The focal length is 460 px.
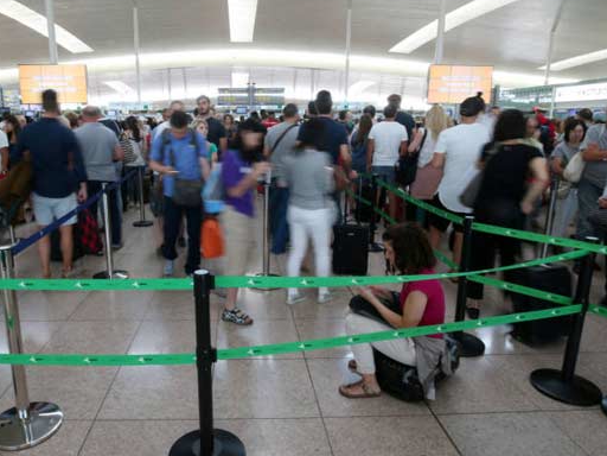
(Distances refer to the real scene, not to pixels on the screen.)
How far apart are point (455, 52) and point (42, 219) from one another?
1214 inches

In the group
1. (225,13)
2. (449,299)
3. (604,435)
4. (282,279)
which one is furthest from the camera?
(225,13)

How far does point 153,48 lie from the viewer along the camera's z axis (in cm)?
2870

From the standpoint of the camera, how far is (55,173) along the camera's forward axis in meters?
4.38

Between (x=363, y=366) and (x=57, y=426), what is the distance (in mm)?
1921

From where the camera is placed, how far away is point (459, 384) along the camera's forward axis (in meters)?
3.35

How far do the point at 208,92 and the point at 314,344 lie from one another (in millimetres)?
49179

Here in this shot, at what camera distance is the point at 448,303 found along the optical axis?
16.2 ft

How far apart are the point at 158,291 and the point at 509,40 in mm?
27055

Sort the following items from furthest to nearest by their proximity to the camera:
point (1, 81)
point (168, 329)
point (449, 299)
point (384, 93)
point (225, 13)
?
1. point (384, 93)
2. point (1, 81)
3. point (225, 13)
4. point (449, 299)
5. point (168, 329)

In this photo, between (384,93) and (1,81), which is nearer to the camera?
(1,81)

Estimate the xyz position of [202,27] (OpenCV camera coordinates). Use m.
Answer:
(-5.38, -10.51, 23.80)

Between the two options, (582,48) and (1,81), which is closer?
(582,48)

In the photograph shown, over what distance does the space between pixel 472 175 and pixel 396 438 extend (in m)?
2.87

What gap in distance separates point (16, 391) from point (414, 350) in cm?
241

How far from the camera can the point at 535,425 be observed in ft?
9.63

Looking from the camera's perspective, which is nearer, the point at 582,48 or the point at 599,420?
the point at 599,420

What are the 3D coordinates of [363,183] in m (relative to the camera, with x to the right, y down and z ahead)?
(0.97, -0.75, 8.01)

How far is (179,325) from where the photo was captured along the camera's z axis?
13.2ft

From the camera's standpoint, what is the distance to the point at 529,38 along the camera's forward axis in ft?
83.9

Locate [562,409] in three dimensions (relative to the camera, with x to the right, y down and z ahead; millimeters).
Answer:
(1585, 1127, 3135)

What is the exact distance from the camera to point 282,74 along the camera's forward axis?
148 feet

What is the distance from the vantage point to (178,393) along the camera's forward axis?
297 centimetres
